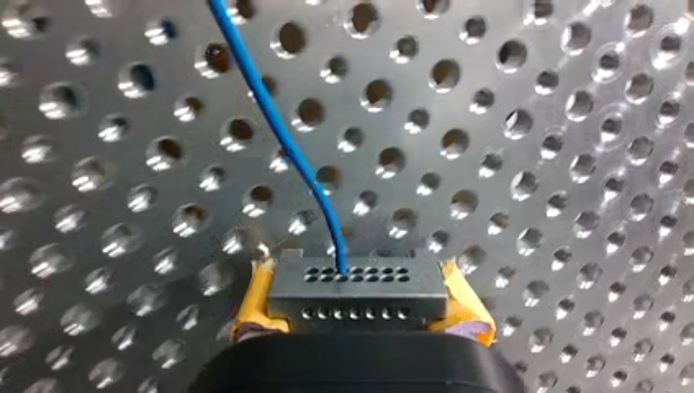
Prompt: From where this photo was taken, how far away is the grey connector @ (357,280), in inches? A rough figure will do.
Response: 5 in.

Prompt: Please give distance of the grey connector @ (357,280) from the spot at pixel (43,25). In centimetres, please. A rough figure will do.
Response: 10 cm.

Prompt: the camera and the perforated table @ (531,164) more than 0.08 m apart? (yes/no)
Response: Yes.

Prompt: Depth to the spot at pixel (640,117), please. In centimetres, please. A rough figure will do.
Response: 16 cm.

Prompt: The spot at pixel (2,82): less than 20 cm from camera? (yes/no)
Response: Yes.

